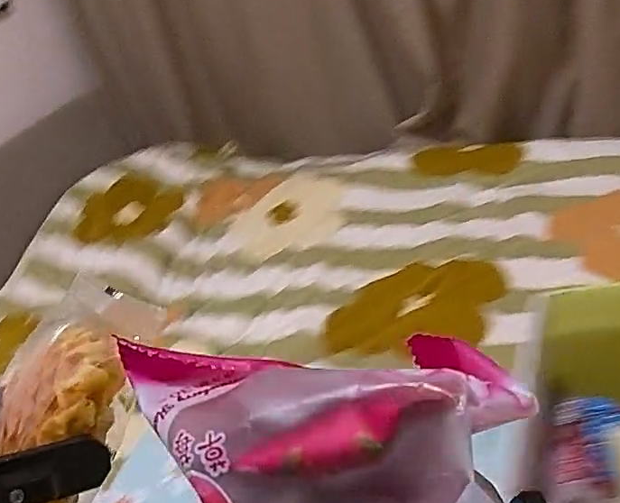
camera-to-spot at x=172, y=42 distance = 1.7 metres
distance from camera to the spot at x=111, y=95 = 1.7 metres
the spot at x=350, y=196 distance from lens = 1.2 metres
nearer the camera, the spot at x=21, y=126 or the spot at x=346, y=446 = the spot at x=346, y=446
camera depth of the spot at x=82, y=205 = 1.4 metres
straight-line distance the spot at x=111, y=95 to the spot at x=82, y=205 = 0.5 metres
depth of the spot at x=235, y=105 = 1.7 metres
